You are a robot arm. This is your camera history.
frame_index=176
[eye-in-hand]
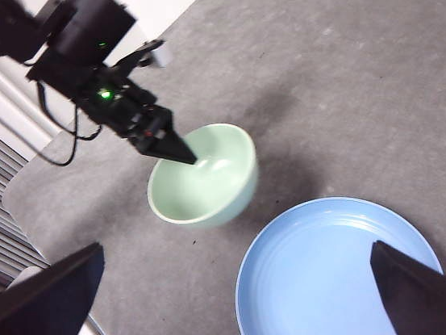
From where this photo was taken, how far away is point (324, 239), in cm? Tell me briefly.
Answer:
Estimated at 39.9 centimeters.
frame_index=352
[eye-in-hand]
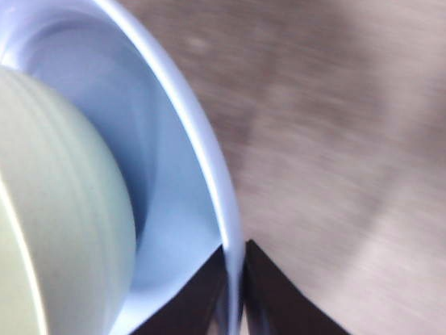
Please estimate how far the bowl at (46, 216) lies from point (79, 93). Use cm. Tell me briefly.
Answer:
The distance is about 8.2 centimeters.
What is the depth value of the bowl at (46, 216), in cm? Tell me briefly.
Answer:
I'd say 10.0 centimeters.
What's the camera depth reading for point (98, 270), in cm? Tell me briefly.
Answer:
The camera is 11.5 centimeters from point (98, 270).
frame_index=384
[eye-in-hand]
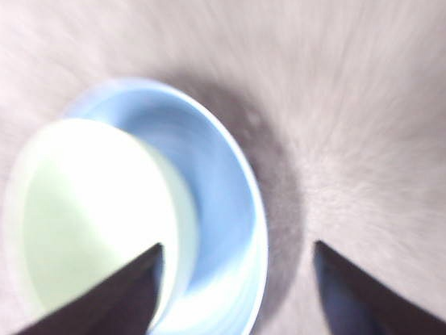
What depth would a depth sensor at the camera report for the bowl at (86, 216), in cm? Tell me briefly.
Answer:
Roughly 26.9 centimeters from the viewpoint.
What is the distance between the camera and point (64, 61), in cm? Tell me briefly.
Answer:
The camera is 31.1 centimeters from point (64, 61).
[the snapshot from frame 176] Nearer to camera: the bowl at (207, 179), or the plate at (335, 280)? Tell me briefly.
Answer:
The plate is closest.
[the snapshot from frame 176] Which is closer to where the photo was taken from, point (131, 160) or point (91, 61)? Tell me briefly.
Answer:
Point (91, 61), I think.
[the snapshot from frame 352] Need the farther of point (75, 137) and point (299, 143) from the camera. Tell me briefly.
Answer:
My answer is point (299, 143).
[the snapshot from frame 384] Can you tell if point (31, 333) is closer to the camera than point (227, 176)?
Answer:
Yes.
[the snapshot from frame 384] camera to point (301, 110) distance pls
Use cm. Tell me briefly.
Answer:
It's about 20.5 centimeters away.
